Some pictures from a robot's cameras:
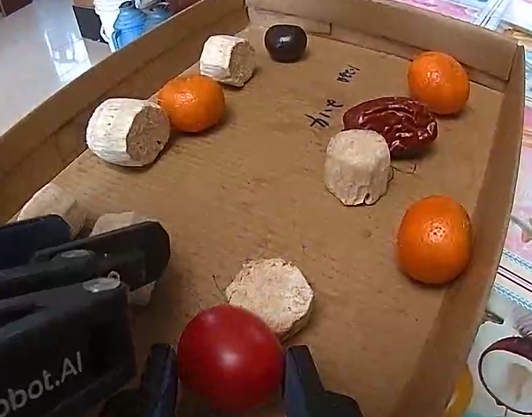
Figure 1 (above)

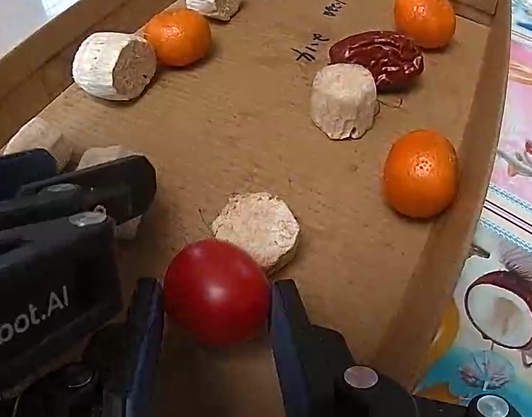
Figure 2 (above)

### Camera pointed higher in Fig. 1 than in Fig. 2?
yes

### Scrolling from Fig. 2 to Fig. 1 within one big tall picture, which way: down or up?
up

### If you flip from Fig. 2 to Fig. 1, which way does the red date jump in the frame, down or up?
down

